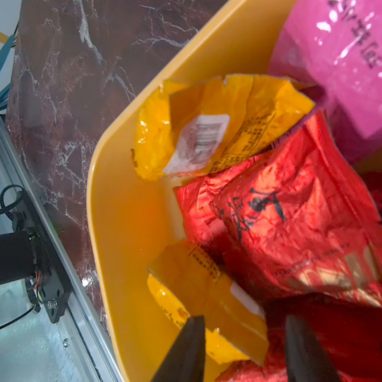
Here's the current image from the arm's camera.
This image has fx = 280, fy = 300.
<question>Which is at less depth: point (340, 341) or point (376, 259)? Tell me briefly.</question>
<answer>Point (376, 259), by the look of it.</answer>
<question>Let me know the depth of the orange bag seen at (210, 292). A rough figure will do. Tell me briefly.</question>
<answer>Its depth is about 0.12 meters.</answer>
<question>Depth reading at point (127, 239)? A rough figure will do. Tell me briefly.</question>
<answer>Approximately 0.21 meters.</answer>
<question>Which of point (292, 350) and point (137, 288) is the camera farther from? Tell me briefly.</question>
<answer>Point (137, 288) is farther.</answer>
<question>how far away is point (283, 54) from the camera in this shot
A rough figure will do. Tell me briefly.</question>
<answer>Somewhere near 0.10 meters.</answer>
